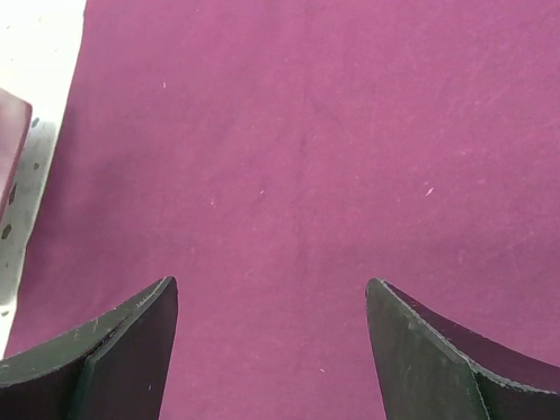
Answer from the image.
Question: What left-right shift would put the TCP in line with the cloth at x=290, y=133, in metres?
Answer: 0.012m to the right.

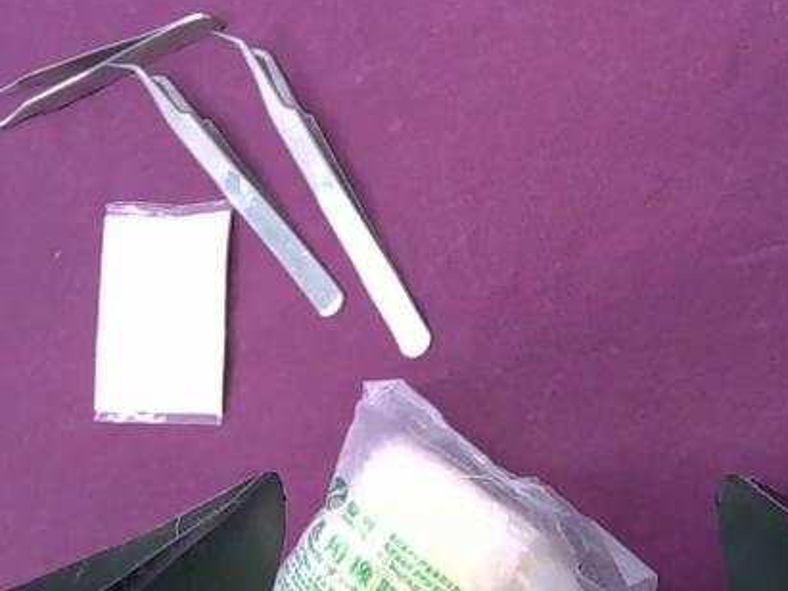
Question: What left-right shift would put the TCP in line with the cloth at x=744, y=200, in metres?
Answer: 0.057m to the right.

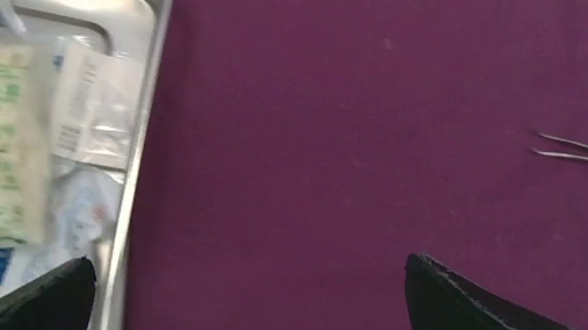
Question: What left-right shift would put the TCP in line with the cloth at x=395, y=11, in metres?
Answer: 0.088m to the right.

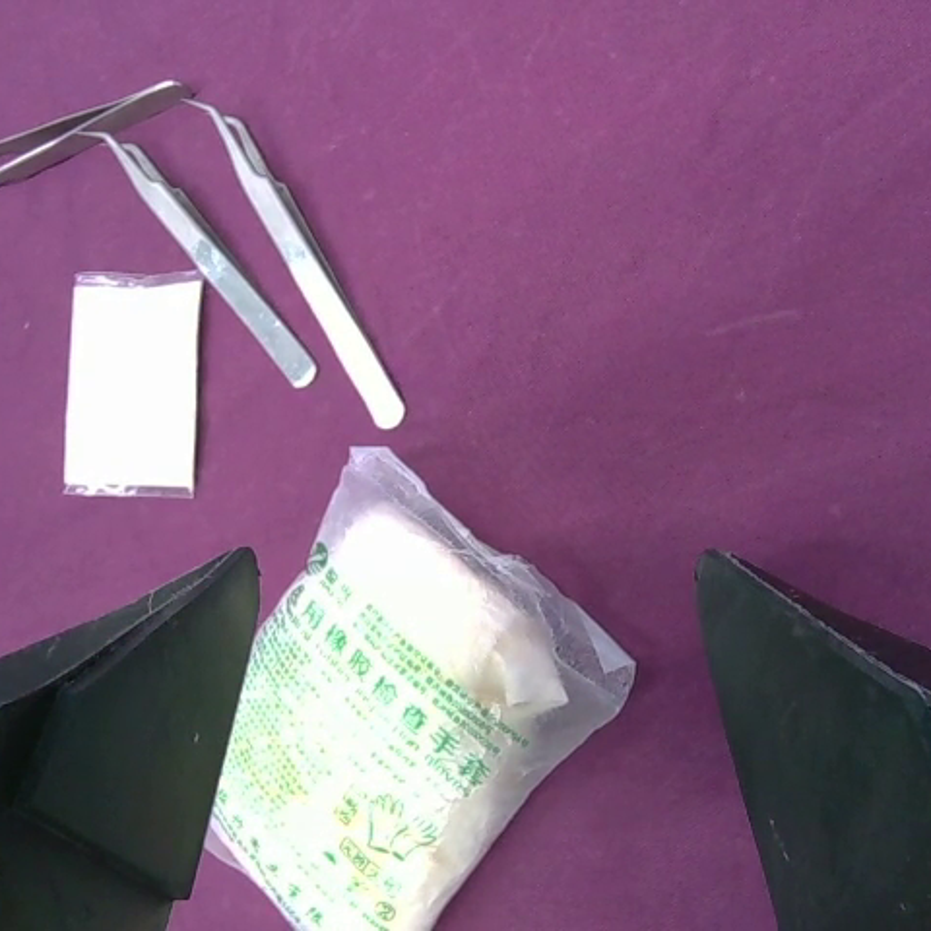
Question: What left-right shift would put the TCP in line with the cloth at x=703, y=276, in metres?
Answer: 0.052m to the right.

